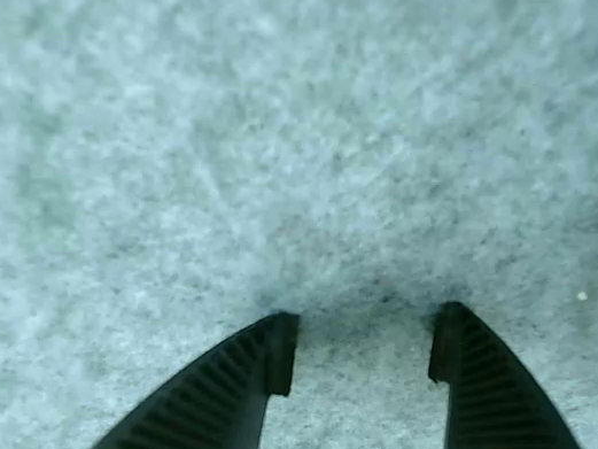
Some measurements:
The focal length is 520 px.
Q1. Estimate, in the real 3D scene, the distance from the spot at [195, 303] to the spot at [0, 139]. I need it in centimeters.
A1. Roughly 4.6 centimeters.

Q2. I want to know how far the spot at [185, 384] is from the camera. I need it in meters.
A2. Approximately 0.093 meters.

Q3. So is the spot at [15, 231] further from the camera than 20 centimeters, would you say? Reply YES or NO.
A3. NO

